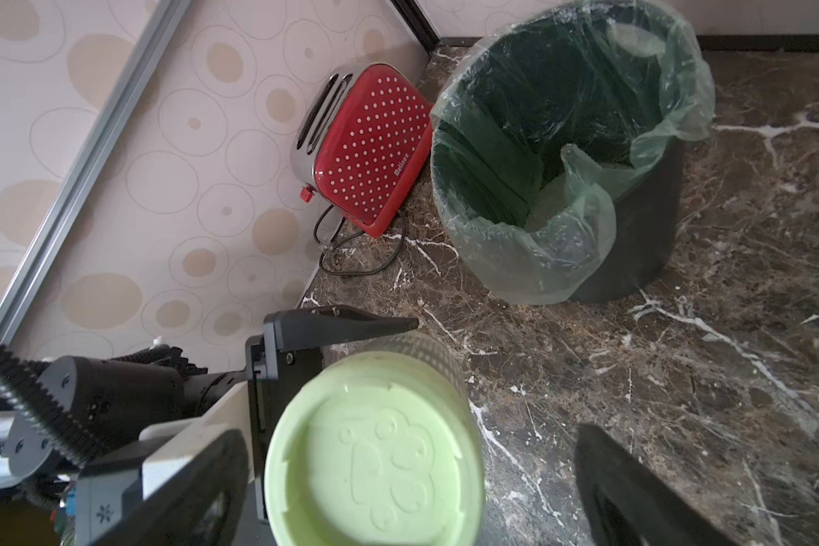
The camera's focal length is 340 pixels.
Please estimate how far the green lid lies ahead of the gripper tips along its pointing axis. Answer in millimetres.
13 mm.
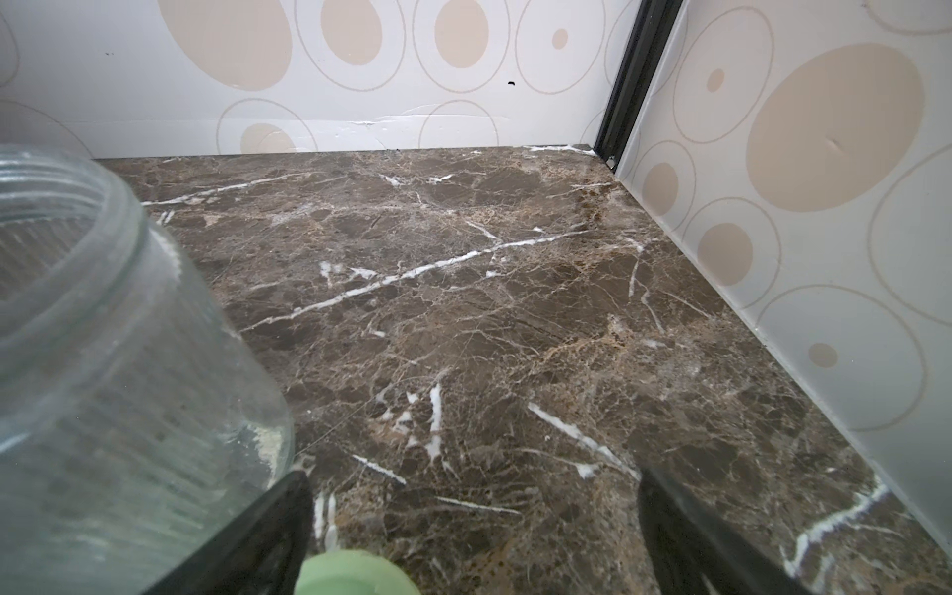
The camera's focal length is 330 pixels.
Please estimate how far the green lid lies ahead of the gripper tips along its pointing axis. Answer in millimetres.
8 mm.
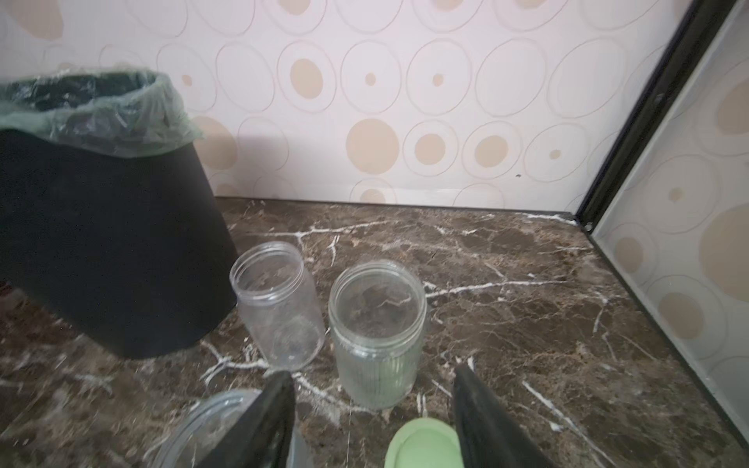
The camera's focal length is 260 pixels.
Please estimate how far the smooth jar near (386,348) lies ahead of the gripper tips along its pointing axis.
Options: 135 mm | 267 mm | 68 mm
68 mm
